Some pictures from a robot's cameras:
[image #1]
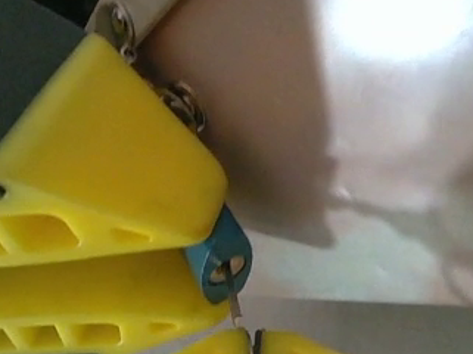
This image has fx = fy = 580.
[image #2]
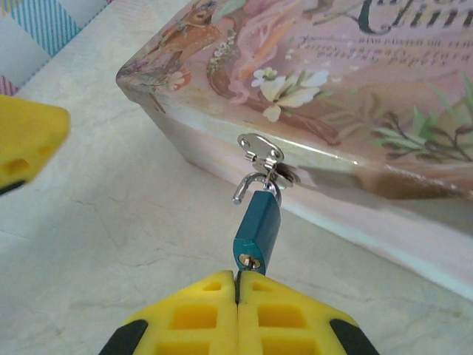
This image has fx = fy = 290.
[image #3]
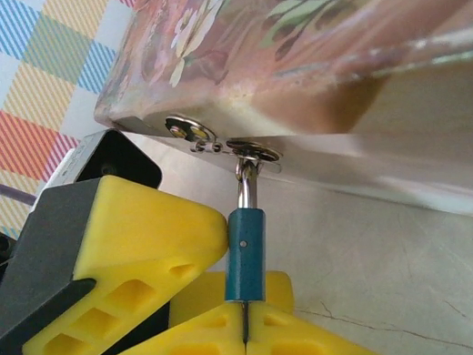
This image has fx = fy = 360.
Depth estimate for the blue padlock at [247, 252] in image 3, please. 9.2 cm.
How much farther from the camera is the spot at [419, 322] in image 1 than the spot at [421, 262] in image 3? 10.1 cm.
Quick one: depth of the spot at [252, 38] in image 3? 6.9 cm.
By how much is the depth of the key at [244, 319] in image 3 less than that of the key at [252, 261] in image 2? 2.2 cm.
